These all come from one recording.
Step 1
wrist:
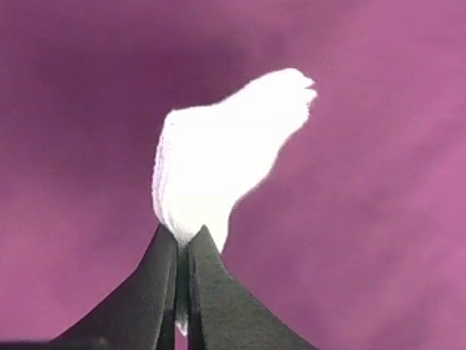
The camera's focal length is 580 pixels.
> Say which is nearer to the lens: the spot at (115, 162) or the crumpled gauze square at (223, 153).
crumpled gauze square at (223, 153)
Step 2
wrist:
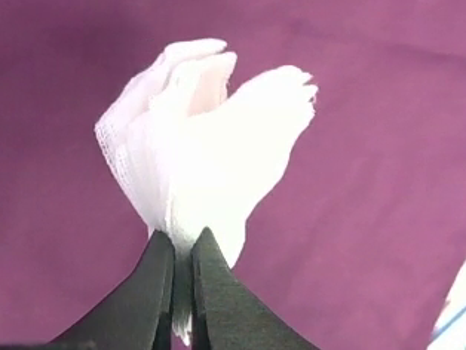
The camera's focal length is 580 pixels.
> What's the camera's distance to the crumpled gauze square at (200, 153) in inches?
5.1
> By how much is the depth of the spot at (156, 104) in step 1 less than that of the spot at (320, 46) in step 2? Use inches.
2.3
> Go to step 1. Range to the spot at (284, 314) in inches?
10.6
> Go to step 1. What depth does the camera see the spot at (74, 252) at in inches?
8.0
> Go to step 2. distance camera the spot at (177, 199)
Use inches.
5.0
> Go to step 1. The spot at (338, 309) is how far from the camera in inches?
11.2
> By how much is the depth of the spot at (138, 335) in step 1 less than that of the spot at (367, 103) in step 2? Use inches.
7.4
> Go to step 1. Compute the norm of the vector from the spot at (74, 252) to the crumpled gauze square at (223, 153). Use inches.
3.2
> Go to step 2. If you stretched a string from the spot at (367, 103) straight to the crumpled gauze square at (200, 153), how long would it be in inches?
6.2
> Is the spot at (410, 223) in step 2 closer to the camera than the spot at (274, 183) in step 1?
no
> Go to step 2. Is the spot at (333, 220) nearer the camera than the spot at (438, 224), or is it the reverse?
spot at (333, 220)
